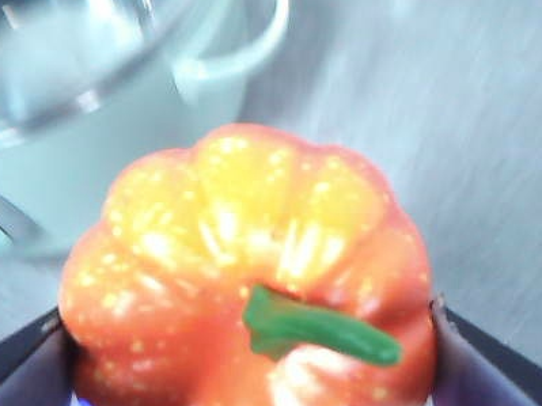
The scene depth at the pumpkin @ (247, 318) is 3.8 inches.
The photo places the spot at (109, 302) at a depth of 3.9 inches.
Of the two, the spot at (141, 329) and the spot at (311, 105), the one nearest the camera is the spot at (141, 329).
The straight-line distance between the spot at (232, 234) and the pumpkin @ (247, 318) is 0.6 inches.
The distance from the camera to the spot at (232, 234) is 4.0 inches.
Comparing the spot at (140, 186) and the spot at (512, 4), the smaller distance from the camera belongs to the spot at (140, 186).
